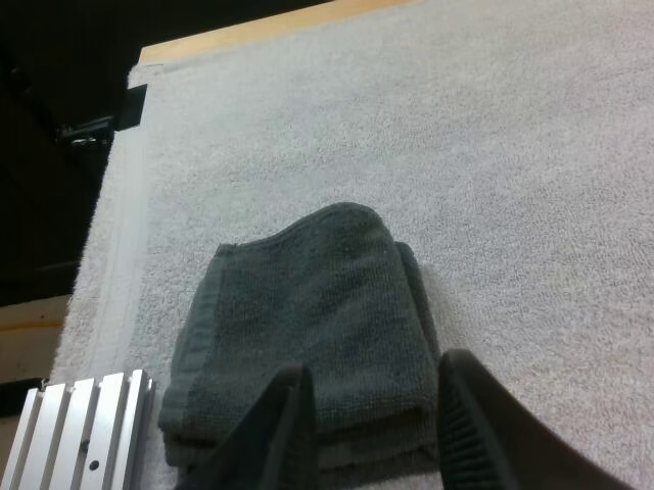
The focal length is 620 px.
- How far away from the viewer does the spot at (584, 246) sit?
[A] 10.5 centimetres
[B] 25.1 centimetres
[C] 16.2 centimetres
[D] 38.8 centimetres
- [D] 38.8 centimetres
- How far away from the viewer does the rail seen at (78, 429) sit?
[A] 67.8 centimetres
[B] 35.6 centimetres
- [B] 35.6 centimetres
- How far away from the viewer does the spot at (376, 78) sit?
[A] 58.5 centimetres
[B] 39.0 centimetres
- [A] 58.5 centimetres
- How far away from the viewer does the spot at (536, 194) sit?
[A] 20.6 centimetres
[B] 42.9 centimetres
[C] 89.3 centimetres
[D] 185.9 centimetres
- [B] 42.9 centimetres
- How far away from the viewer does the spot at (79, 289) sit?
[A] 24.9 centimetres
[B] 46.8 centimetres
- [B] 46.8 centimetres
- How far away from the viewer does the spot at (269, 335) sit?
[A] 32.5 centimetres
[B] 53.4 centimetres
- [A] 32.5 centimetres
